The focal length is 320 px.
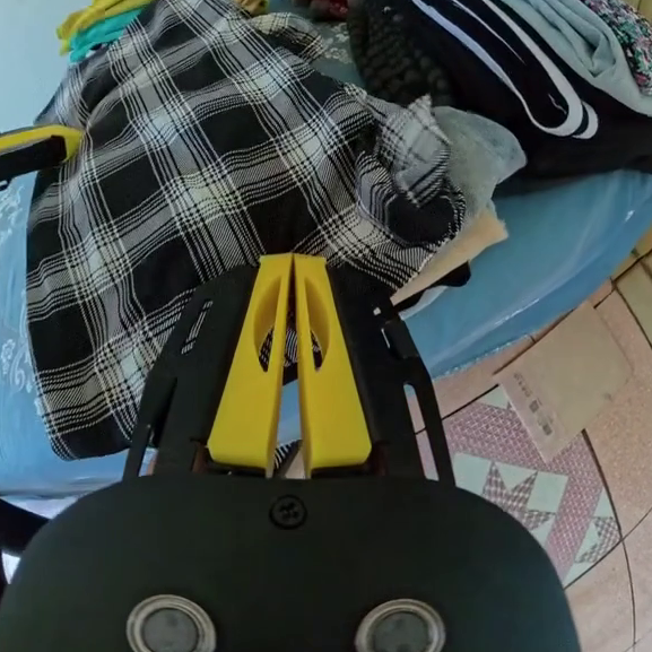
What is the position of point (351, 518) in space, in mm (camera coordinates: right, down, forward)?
(5, 33, 51)

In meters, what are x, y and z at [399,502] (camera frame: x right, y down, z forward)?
(0.014, 0.032, 0.053)

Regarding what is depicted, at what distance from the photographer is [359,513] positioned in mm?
52

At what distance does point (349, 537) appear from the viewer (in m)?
0.05

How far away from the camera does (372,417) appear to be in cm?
7.2

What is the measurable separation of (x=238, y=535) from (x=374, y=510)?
0.02 meters

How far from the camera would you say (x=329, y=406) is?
0.241 feet

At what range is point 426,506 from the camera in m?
0.05

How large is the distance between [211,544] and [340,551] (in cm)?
2.1

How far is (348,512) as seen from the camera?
52 millimetres

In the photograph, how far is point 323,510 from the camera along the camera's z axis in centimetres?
5.1

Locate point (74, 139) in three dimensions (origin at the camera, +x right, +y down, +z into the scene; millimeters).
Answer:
(-237, -167, 203)

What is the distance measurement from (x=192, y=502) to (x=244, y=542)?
1.1 centimetres

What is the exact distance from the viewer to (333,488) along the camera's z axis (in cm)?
5.5

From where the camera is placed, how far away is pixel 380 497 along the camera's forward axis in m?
0.05
